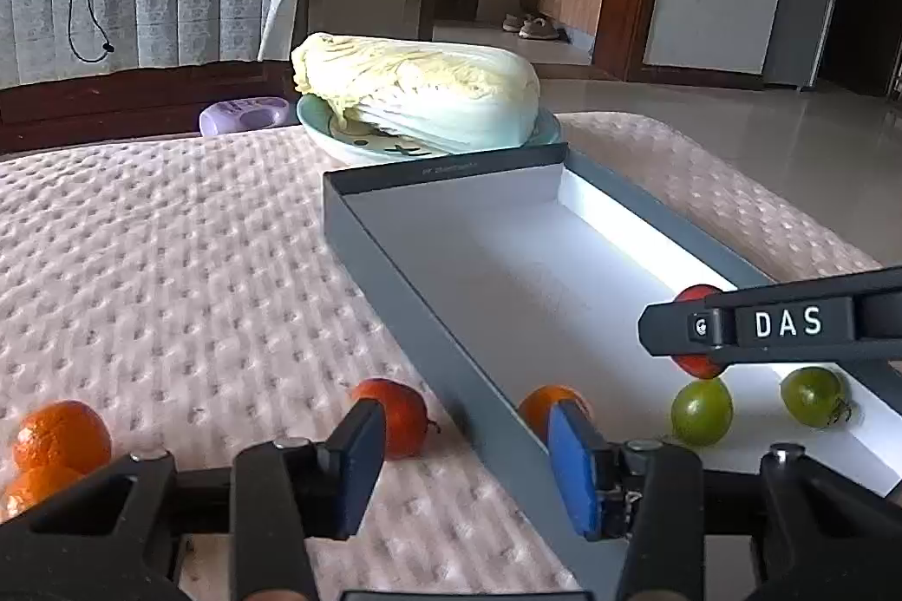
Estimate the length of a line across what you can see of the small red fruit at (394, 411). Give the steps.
True size ≈ 3.2 cm
Opposite edges: (376, 378), (418, 453)
Apparent size = √((418 − 376)² + (453 − 378)²) = 86 px
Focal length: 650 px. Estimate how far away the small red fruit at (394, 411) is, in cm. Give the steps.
Depth = focal length × true size / apparent size = 650 × 3.2 / 86 = 24.2 cm
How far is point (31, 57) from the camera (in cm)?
134.6
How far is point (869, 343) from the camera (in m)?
0.118
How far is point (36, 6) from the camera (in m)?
1.284
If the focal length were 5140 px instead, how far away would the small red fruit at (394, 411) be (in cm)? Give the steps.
Depth = focal length × true size / apparent size = 5140 × 3.2 / 86 = 191.3 cm
